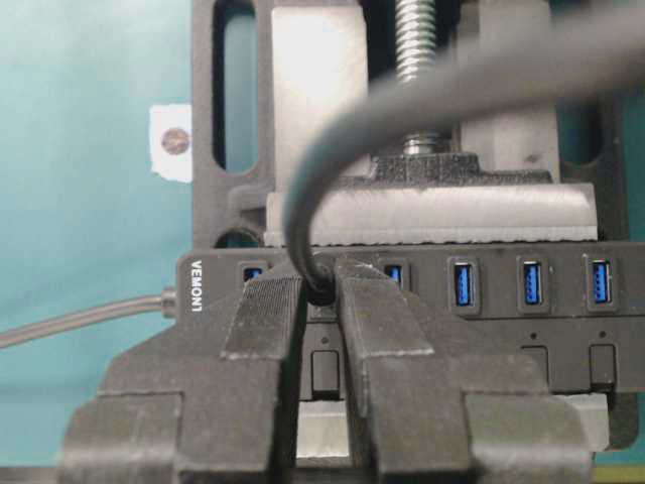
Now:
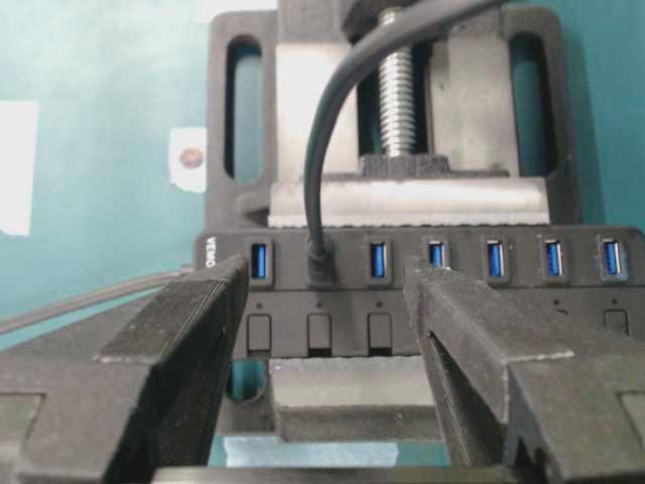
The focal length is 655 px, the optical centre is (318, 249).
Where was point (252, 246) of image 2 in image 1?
[245, 271]
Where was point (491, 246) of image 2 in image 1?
[528, 267]
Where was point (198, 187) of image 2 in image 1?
[183, 176]
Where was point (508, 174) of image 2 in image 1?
[550, 178]
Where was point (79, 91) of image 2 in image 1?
[41, 60]
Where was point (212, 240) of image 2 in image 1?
[197, 264]
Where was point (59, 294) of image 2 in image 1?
[30, 302]
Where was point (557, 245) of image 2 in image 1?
[606, 265]
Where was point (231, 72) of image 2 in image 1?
[219, 36]
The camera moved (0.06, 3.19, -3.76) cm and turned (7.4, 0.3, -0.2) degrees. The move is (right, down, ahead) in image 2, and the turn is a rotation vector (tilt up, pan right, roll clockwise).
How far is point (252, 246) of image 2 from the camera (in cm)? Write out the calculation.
Match in image 1: (245, 271)
Lens distortion: small
Corrected for the turn = (245, 271) rotated by (-7.4, -0.3, 0.2) degrees = (240, 356)
Shift in y = 356 − 246 = 110 px
Pixels from centre = 356 − 249 = 107 px
Depth = (focal length × move down − pixels from centre × move ahead) ÷ shift = (655 × 3.19 − 107 × (-3.76)) ÷ 110 = (2089.45 − (-402.32)) ÷ 110 = 2491.77 ÷ 110 = 22.7 cm
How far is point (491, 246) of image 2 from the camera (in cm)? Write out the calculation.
Match in image 1: (528, 267)
Lens distortion: small
Corrected for the turn = (528, 267) rotated by (-7.4, -0.3, 0.2) degrees = (527, 353)
Shift in y = 353 − 246 = 107 px
Pixels from centre = 353 − 249 = 104 px
Depth = (focal length × move down − pixels from centre × move ahead) ÷ shift = (655 × 3.19 − 104 × (-3.76)) ÷ 107 = (2089.45 − (-391.04)) ÷ 107 = 2480.49 ÷ 107 = 23.2 cm
